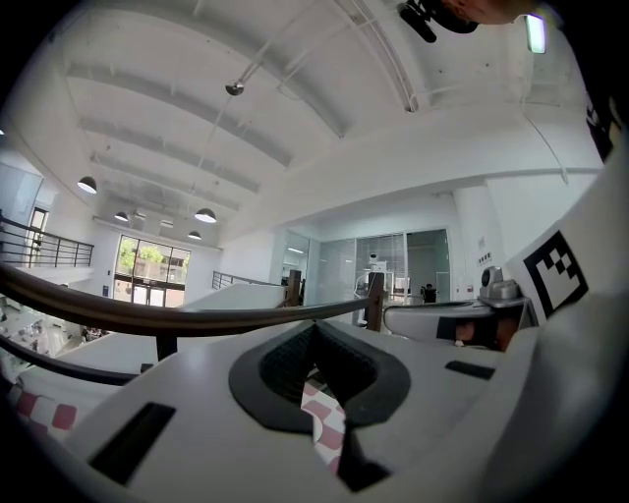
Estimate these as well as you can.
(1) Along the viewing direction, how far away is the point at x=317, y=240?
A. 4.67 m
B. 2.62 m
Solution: A. 4.67 m
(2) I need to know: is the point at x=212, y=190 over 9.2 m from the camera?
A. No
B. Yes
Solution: A. No
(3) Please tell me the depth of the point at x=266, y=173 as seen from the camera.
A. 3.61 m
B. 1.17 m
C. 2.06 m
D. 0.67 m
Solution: A. 3.61 m
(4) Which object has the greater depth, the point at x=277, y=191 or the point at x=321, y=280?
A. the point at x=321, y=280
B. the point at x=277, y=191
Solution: A. the point at x=321, y=280
